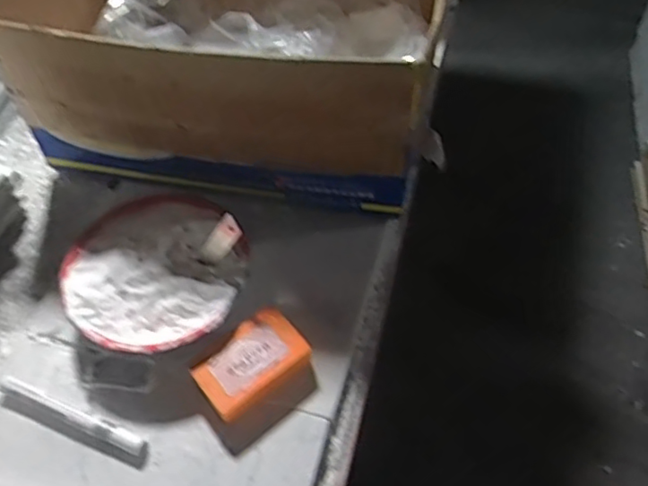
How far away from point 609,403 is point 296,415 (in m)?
1.056

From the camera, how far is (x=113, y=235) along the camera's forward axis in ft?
1.887

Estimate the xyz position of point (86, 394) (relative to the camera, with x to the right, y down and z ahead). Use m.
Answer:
(-0.207, 0.132, 0.525)

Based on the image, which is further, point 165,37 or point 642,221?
point 642,221

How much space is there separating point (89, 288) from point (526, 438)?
108.6cm

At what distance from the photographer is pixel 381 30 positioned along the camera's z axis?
73.3 cm

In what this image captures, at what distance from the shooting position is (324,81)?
1.590 ft

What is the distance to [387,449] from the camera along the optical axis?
1355 millimetres

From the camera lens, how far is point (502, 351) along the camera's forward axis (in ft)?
4.441

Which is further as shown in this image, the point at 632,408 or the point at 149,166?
the point at 632,408

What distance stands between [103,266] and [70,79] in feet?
0.574

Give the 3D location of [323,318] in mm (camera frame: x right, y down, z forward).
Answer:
(-1, 71, 566)

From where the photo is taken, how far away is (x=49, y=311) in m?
0.584

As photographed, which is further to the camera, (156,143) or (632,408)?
(632,408)

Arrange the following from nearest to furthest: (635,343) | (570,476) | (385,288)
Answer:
(385,288) → (570,476) → (635,343)

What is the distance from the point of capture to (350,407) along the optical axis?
0.542 meters

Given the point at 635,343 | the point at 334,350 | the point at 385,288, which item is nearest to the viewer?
the point at 334,350

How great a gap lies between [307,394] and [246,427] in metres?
0.061

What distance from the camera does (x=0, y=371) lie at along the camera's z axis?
0.552 metres

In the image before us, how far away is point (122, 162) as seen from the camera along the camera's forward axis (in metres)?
0.644

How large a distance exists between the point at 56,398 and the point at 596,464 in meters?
1.150

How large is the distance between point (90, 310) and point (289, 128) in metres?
0.237

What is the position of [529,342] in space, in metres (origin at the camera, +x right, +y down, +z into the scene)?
(0.469, 0.228, 1.365)
